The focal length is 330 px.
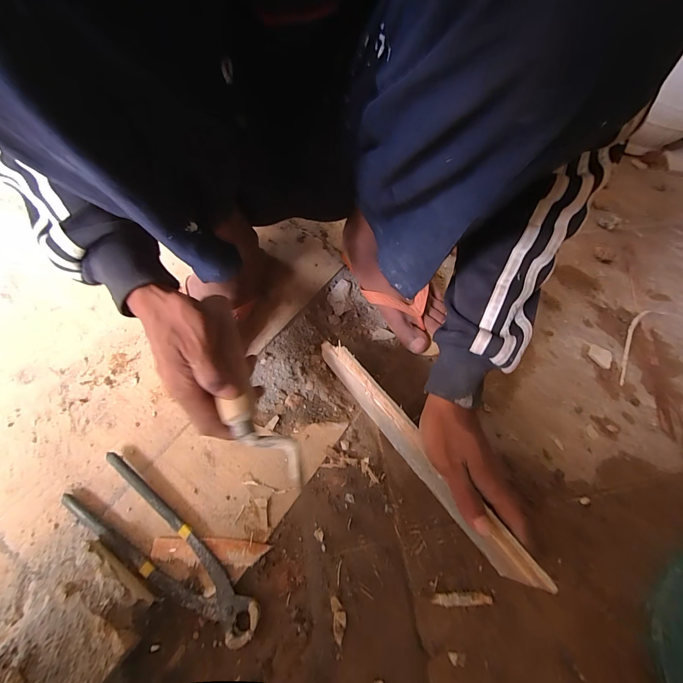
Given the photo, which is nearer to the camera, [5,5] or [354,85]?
[5,5]

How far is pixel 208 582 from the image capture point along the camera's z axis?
11.87 inches

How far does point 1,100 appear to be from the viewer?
0.12m

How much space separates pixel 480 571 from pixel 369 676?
0.437 ft

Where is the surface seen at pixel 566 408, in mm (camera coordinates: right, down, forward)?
(285, 84, 420)

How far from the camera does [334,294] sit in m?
0.48

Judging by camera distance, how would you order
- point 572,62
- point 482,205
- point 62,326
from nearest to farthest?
1. point 572,62
2. point 482,205
3. point 62,326

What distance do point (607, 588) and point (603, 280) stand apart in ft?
1.41

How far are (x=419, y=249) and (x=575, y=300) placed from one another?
0.39m

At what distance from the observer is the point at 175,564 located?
1.006 feet

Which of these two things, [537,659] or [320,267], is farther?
[320,267]

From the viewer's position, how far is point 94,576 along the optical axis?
274 mm

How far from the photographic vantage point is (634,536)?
1.126ft

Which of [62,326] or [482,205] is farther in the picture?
[62,326]

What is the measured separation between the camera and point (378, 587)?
0.31 metres

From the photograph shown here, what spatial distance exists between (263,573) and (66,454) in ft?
0.79

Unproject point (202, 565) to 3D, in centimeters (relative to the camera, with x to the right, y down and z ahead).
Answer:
(-12.9, 20.7, 30.6)

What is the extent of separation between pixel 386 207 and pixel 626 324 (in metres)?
0.45

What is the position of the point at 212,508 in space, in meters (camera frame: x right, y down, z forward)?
(-0.130, 0.167, 0.332)

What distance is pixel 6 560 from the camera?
0.30 meters

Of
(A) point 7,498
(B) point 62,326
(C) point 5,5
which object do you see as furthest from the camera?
(B) point 62,326

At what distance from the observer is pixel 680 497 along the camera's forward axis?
37.5 cm

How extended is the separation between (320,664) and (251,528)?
12.2cm
